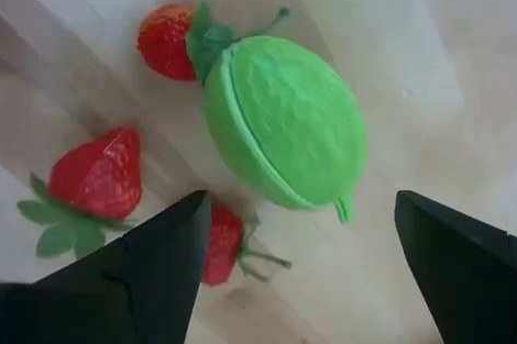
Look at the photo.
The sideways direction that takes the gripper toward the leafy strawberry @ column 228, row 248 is left.
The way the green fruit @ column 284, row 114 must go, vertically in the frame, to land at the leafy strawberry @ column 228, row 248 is down.
